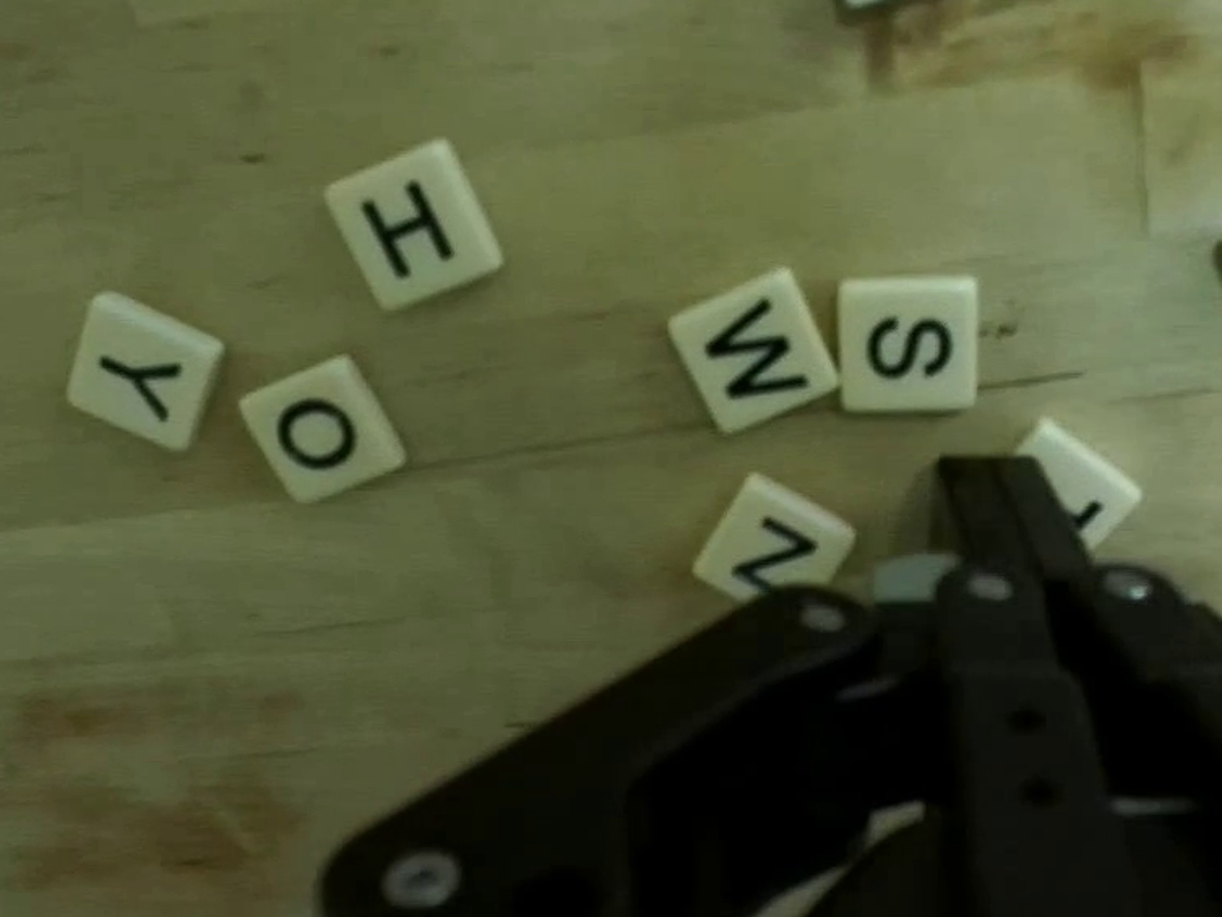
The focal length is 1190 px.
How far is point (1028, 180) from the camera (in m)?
0.158
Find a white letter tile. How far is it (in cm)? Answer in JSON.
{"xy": [1091, 479], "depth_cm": 17.3}
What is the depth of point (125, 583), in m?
0.193
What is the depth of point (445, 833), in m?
0.090
